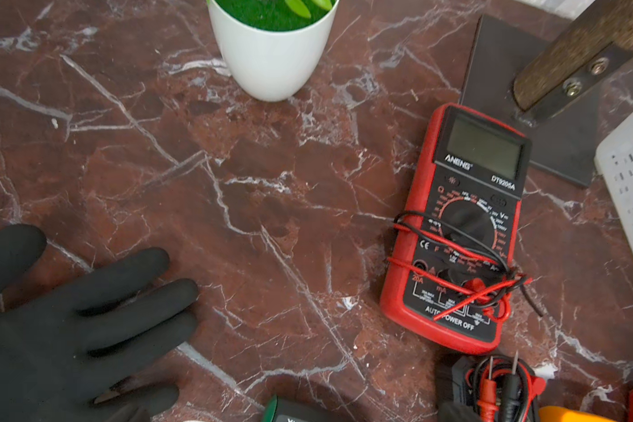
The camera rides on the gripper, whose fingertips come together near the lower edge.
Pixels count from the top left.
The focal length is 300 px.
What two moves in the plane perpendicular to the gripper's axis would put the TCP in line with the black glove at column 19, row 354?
0.164 m left, 0.046 m down.
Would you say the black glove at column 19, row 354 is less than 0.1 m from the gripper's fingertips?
No.
